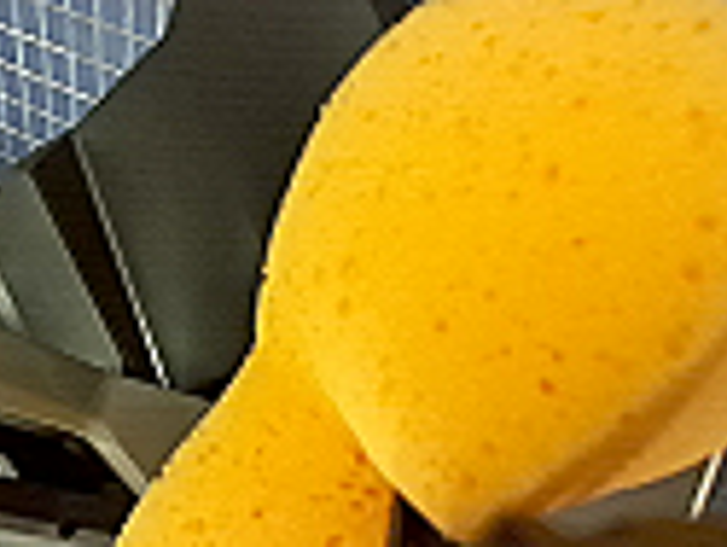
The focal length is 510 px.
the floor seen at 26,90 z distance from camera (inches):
29.4
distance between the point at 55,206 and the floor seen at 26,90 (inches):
19.1
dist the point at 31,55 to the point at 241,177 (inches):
25.3
